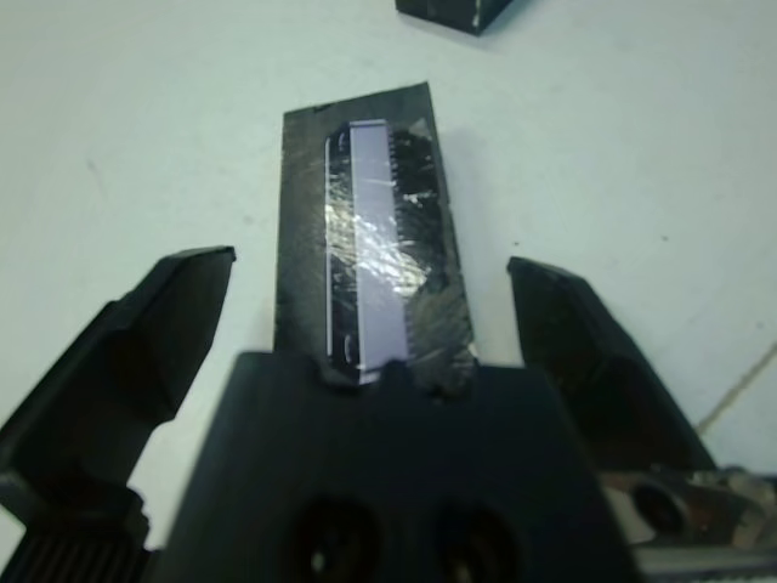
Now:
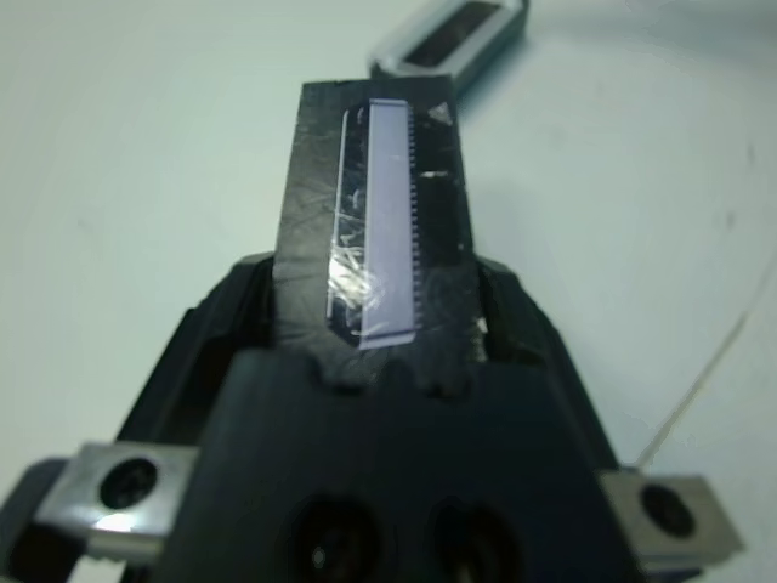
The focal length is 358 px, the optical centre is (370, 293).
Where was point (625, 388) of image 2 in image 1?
[680, 341]
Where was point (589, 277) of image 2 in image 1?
[648, 204]
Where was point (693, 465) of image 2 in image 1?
[757, 439]
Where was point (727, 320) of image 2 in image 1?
out of view
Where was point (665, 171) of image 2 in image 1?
[757, 73]
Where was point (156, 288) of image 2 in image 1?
[156, 225]
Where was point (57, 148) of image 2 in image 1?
[68, 84]
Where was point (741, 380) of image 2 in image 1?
out of view
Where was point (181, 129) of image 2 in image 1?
[185, 53]
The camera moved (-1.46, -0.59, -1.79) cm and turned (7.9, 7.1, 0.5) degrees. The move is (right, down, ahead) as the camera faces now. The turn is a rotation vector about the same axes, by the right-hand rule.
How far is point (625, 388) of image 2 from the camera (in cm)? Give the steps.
Match in image 1: (680, 341)
Lens distortion: small
With the camera's turn undone = (680, 341) rotated by (-7.9, -7.1, -0.5) degrees = (617, 383)
Parallax in x = 617 - 625 = -8 px, too small to triangulate
Estimated depth ≈ 12.1 cm
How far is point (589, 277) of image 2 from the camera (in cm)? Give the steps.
Match in image 1: (648, 204)
Lens distortion: small
With the camera's turn undone = (648, 204) rotated by (-7.9, -7.1, -0.5) degrees = (577, 258)
Parallax in y = 258 - 277 = -19 px
Pixels from centre = 258 - 293 = -35 px
Depth = (focal length * move down - pixels from centre * move ahead) / parallax = (358 * (-0.59) - (-35) * (-1.79)) / (-19) = (-211.22 - 62.65) / (-19) = -273.87 / (-19) = 14.4 cm
